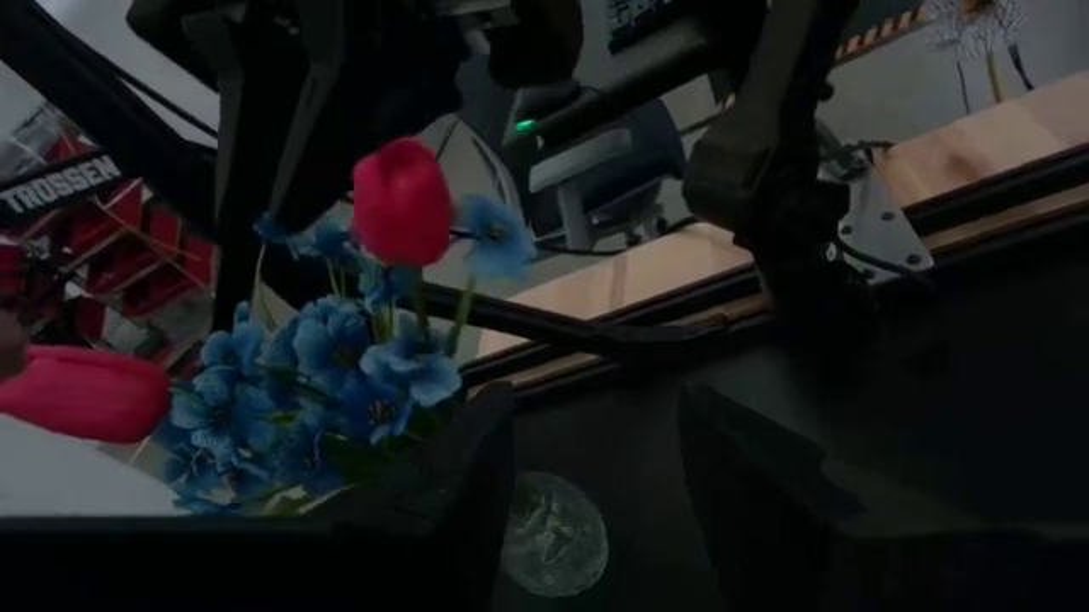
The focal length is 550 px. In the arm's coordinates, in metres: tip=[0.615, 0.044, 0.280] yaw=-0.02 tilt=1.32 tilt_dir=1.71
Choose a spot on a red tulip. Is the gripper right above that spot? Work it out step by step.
Red tulip: pixel (402, 221)
Going straight down, the gripper lands: below the picture
Gap right in the picture ≈ -0.054 m
Gap up in the picture ≈ 0.087 m
Picture right, in the arm's axes = (cos(yaw), sin(yaw)) = (cos(-0.02), sin(-0.02)) = (1.000, -0.020)
Picture up, in the arm's axes = (-sin(yaw), cos(yaw)) = (0.020, 1.000)
Move = gap right · picture right + gap up · picture up = -0.054 · (1.000, -0.020) + 0.087 · (0.020, 1.000) = (-0.052, 0.088) m
Target = tip + move = (0.615, 0.044) + (-0.052, 0.088) = (0.563, 0.132) m
Distance to move = √((-0.052)² + 0.088²) = 0.102 m
Lined up (within 0.02 m)? 0.102 ≥ 0.02, so no
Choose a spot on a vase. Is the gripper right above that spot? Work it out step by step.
Vase: pixel (557, 541)
Going straight down, the gripper lands: below the picture
Gap right in the picture ≈ -0.139 m
Gap up in the picture ≈ 0.112 m
Picture right, in the arm's axes = (cos(yaw), sin(yaw)) = (cos(-0.02), sin(-0.02)) = (1.000, -0.020)
Picture up, in the arm's axes = (-sin(yaw), cos(yaw)) = (0.020, 1.000)
Move = gap right · picture right + gap up · picture up = -0.139 · (1.000, -0.020) + 0.112 · (0.020, 1.000) = (-0.137, 0.115) m
Target = tip + move = (0.615, 0.044) + (-0.137, 0.115) = (0.478, 0.159) m
Distance to move = √((-0.137)² + 0.115²) = 0.179 m
Lined up (within 0.02 m)? 0.179 ≥ 0.02, so no
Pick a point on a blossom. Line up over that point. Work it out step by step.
Blossom: pixel (501, 255)
Going straight down, the gripper lands: below the picture
Gap right in the picture ≈ -0.040 m
Gap up in the picture ≈ 0.101 m
Picture right, in the arm's axes = (cos(yaw), sin(yaw)) = (cos(-0.02), sin(-0.02)) = (1.000, -0.020)
Picture up, in the arm's axes = (-sin(yaw), cos(yaw)) = (0.020, 1.000)
Move = gap right · picture right + gap up · picture up = -0.040 · (1.000, -0.020) + 0.101 · (0.020, 1.000) = (-0.038, 0.102) m
Target = tip + move = (0.615, 0.044) + (-0.038, 0.102) = (0.577, 0.146) m
Distance to move = √((-0.038)² + 0.102²) = 0.109 m
Lined up already (within 0.02 m)? 0.109 ≥ 0.02, so no
